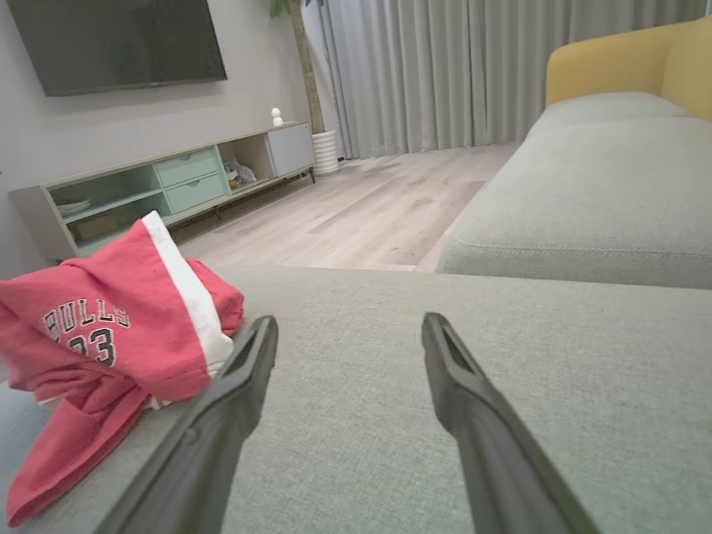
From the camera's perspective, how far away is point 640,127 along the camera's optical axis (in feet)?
3.409

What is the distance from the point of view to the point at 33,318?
0.843 feet

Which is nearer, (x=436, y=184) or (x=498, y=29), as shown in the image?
(x=436, y=184)

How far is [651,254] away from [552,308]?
0.874 feet

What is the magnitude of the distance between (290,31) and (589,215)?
11.408 feet

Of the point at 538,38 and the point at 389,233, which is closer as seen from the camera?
the point at 389,233

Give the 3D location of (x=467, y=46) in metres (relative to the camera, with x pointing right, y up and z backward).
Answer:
(0.915, 1.811, -3.151)

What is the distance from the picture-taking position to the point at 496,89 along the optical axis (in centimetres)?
317.9

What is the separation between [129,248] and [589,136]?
3.724 feet

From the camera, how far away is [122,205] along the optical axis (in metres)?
2.014

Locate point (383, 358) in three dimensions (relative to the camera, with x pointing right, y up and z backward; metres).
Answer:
(0.021, -0.069, -0.271)

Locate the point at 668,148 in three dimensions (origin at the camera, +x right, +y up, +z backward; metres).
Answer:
(0.649, 0.246, -0.777)

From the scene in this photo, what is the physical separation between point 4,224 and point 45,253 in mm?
205

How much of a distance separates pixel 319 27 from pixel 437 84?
1.282 m

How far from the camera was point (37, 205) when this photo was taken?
63.07 inches

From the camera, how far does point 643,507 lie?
147 millimetres

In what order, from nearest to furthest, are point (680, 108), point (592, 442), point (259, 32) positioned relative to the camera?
1. point (592, 442)
2. point (680, 108)
3. point (259, 32)

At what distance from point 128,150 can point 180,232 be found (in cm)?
55.3

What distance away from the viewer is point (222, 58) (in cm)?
267.8

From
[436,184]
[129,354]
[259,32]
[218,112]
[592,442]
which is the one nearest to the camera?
[592,442]

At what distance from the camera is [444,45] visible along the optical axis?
3.227 m

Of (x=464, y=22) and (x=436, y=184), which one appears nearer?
(x=436, y=184)

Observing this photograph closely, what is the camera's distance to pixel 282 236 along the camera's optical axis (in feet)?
6.350
